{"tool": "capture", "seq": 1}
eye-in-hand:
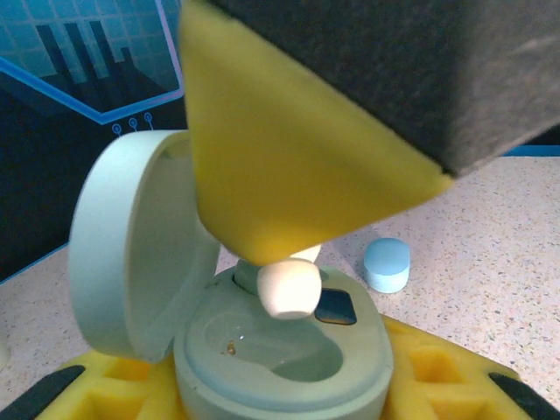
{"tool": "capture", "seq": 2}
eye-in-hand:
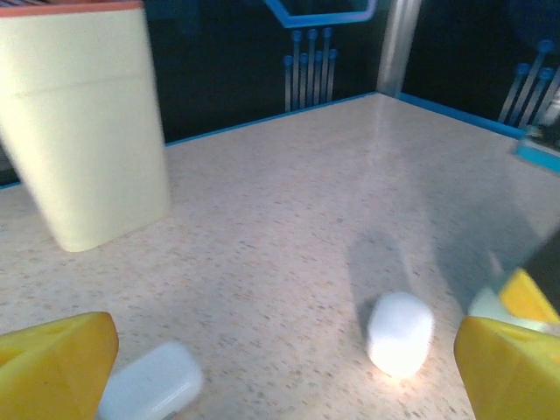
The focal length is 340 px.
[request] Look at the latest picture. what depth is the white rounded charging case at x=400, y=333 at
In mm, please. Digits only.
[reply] 228
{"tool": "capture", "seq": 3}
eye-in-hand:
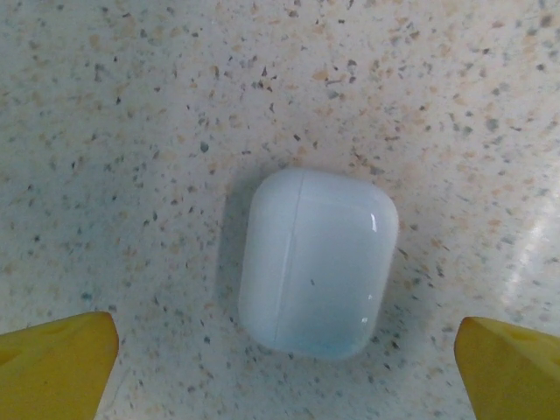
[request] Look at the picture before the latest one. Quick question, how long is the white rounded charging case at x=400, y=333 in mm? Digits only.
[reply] 60
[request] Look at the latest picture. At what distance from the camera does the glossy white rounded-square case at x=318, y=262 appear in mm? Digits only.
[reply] 99
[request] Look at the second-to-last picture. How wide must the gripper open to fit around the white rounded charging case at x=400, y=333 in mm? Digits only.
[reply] 42
